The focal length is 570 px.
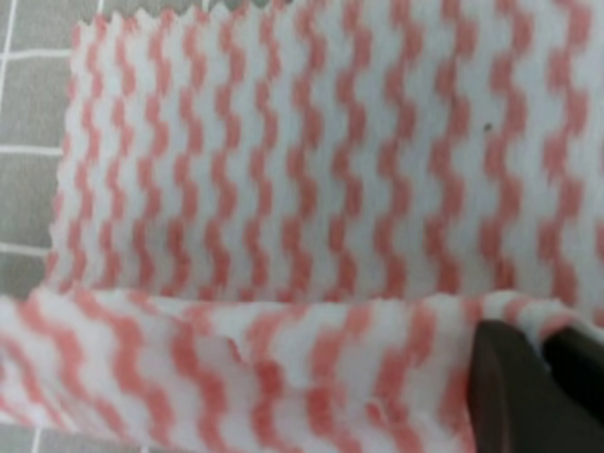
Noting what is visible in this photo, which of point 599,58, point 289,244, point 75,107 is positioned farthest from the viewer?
point 75,107

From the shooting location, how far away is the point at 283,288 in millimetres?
177

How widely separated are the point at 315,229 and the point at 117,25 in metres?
0.112

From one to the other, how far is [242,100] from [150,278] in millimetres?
68

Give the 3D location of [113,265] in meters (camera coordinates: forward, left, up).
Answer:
(0.203, 0.063, -0.008)

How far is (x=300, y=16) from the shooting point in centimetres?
18.6

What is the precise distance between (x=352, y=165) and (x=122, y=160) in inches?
3.36

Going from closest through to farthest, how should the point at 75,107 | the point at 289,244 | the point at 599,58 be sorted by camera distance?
the point at 599,58, the point at 289,244, the point at 75,107

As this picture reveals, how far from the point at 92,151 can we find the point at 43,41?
5.6 cm

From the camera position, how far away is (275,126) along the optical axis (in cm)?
18.5

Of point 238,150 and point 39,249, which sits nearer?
point 238,150

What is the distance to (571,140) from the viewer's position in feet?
0.498

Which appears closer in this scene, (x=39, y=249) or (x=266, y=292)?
(x=266, y=292)

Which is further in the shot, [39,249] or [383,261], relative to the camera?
[39,249]

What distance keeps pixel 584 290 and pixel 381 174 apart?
62 mm

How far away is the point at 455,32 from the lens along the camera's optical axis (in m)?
0.166

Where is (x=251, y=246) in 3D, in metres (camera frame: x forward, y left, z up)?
(0.183, 0.013, -0.001)

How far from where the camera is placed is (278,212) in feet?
0.593

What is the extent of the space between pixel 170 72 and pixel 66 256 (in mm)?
77

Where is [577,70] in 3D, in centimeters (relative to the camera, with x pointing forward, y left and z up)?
(15.3, -7.5, 4.6)

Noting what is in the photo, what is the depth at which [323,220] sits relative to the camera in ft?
0.576

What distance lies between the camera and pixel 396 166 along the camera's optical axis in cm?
16.9

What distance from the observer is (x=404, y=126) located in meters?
0.169
